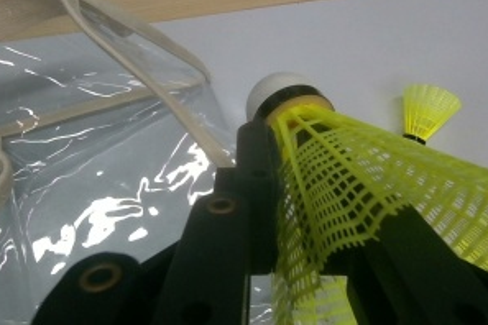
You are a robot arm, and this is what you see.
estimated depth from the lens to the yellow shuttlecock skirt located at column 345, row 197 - 8 centimetres
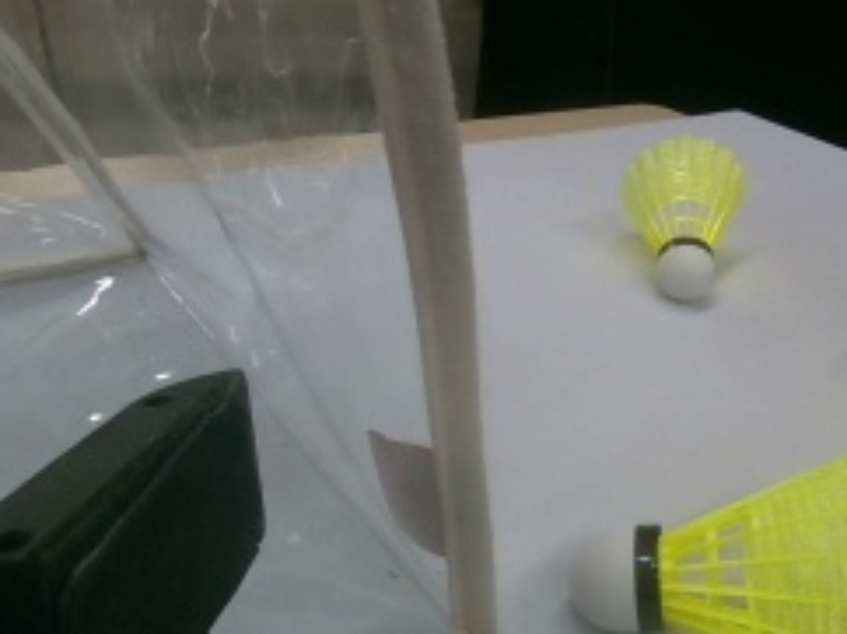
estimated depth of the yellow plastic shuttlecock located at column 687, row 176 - 38 centimetres
